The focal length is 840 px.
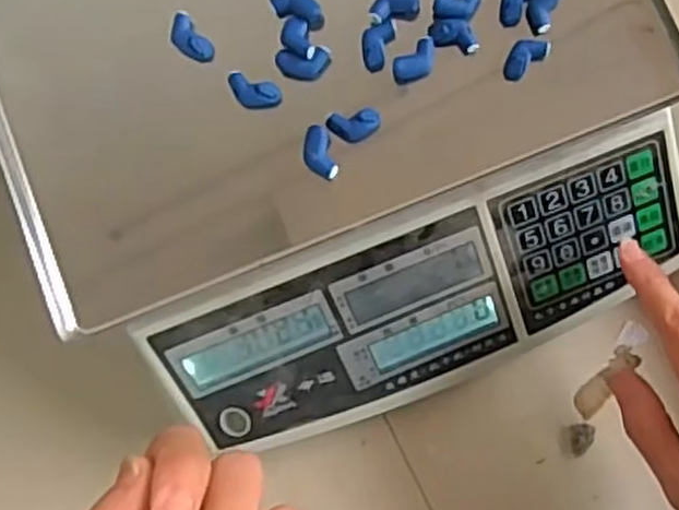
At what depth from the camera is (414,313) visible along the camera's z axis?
400 mm

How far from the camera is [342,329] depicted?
1.301ft

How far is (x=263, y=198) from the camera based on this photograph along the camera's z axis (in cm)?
36.7

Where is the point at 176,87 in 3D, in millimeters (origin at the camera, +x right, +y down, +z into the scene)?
(-66, -71, 362)

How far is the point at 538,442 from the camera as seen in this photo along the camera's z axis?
0.448 metres

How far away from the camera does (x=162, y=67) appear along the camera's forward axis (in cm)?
36.1

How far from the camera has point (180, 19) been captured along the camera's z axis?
1.180ft

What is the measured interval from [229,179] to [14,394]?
19.4 centimetres

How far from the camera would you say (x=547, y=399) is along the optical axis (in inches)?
17.66

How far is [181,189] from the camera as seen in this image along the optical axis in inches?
14.30

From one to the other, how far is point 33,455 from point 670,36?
384 millimetres

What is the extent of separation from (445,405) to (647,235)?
0.142 metres

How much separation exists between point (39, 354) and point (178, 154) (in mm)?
170

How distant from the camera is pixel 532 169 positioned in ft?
1.199

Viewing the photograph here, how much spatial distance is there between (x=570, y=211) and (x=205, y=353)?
17.9 centimetres

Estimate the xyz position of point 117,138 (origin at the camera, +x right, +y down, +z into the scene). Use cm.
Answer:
(-8.8, -4.9, 36.0)

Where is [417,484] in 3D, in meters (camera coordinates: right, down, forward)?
(0.044, 0.120, 0.455)
